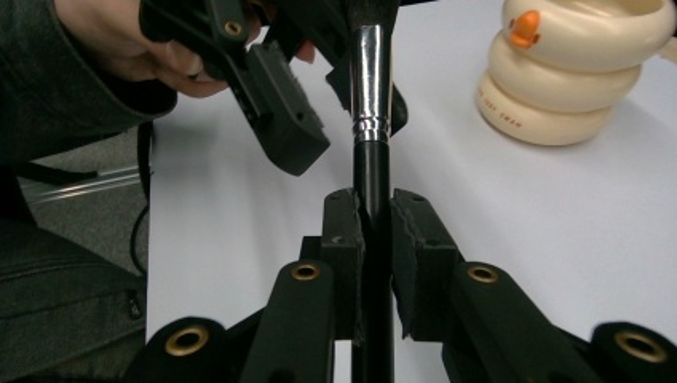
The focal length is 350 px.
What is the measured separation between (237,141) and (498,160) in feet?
0.69

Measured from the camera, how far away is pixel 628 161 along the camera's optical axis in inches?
10.39

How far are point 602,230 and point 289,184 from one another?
21.5 centimetres

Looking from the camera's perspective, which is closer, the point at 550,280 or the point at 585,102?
the point at 550,280

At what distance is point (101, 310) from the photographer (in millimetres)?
238

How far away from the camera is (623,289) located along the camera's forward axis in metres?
0.20

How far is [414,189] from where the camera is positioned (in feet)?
0.83

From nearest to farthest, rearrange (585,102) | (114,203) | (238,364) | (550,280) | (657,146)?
(238,364)
(550,280)
(585,102)
(657,146)
(114,203)

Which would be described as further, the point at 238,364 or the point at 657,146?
the point at 657,146

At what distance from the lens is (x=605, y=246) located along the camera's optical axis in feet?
0.72

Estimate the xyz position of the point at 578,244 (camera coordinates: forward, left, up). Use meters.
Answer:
(0.221, -0.154, -0.034)

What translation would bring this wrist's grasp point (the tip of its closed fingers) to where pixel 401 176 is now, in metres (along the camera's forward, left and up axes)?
(0.149, -0.039, 0.018)

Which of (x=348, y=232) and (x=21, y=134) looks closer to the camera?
(x=348, y=232)

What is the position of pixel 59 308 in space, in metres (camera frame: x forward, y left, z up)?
(0.227, 0.184, -0.078)

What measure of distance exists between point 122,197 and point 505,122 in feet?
3.47

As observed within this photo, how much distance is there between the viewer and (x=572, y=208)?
23.8 centimetres

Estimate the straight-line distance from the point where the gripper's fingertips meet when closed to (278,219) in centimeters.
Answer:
13.7

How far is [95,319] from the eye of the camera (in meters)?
0.23

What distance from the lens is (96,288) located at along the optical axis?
24.4 centimetres

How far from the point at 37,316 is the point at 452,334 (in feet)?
0.88

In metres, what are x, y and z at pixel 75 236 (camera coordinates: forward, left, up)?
(0.920, 0.701, -0.123)

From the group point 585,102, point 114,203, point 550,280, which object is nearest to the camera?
point 550,280

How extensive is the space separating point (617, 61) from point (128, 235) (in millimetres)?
1037

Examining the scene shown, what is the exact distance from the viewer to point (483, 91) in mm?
282

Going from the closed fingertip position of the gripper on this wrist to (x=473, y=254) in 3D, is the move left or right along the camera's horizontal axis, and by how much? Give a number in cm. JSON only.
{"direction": "right", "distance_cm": 7.7}

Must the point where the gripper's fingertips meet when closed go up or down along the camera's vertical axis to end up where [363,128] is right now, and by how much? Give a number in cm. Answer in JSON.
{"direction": "up", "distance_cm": 2.4}

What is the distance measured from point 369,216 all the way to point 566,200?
0.21m
